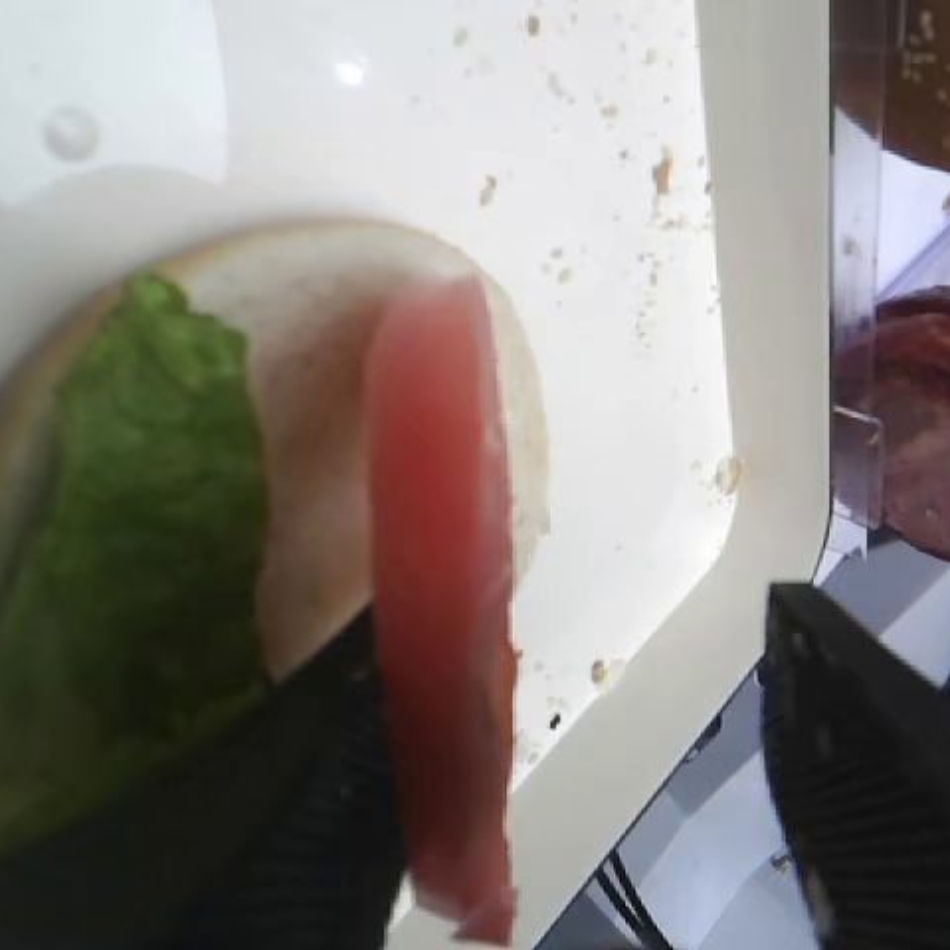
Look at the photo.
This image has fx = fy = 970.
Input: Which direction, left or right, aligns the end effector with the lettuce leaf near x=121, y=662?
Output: Left.
